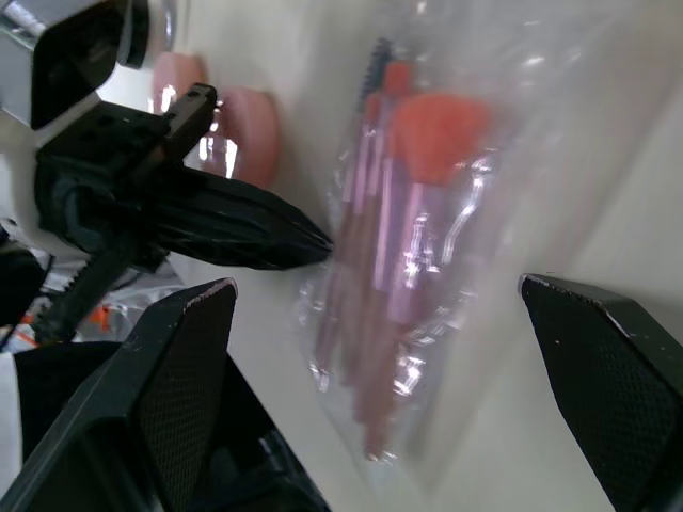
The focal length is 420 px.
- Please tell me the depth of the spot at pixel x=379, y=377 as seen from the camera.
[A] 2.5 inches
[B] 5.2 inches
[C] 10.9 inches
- [B]
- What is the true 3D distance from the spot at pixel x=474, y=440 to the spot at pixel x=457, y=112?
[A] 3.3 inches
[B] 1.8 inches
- [A]
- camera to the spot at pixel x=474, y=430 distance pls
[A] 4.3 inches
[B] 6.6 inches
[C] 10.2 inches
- [A]
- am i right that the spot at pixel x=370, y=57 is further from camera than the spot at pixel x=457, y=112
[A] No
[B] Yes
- [B]
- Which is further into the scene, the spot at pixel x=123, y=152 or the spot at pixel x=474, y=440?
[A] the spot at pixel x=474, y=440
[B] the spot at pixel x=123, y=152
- [B]
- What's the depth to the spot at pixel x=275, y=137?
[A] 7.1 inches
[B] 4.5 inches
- [A]
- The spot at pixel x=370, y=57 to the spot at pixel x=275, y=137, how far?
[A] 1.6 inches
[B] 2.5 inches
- [B]
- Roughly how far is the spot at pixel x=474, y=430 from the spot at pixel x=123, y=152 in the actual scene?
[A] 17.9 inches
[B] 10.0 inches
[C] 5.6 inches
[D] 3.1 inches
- [C]
